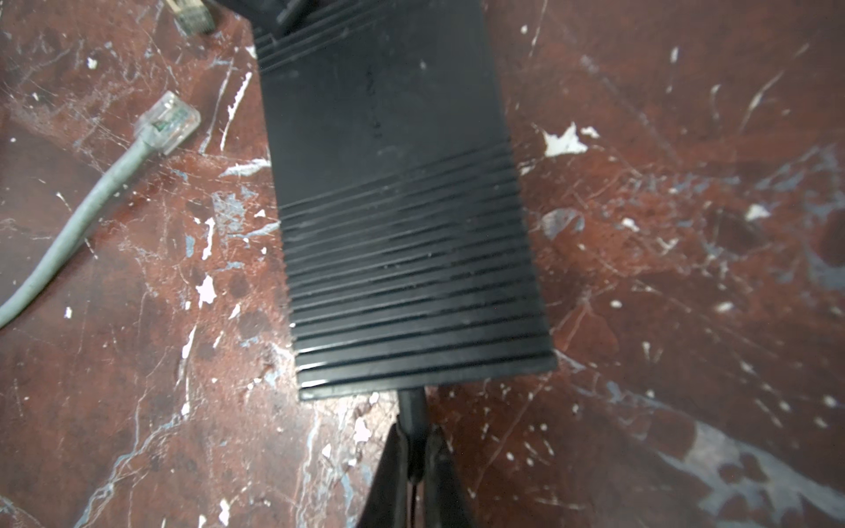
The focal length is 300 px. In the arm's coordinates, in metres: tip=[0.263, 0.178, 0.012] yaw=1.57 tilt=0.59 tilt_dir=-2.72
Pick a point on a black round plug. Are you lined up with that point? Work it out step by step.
Black round plug: at (412, 408)
Spot straight below the gripper: (413, 428)
Offset right in the picture ~ 0.004 m
Offset up in the picture ~ 0.012 m
Picture right, in the arm's axes = (cos(yaw), sin(yaw)) = (cos(1.57), sin(1.57)) = (0.001, 1.000)
Picture up, in the arm's axes = (-sin(yaw), cos(yaw)) = (-1.000, 0.001)
Move = offset right * picture right + offset up * picture up = 0.004 * (0.001, 1.000) + 0.012 * (-1.000, 0.001) = (-0.012, 0.004) m
Goal = tip + move = (0.263, 0.178) + (-0.012, 0.004) = (0.251, 0.182) m
Distance to move = sqrt((-0.012)**2 + 0.004**2) = 0.013 m
Lined up (within 0.02 m)? 0.013 < 0.02, so yes
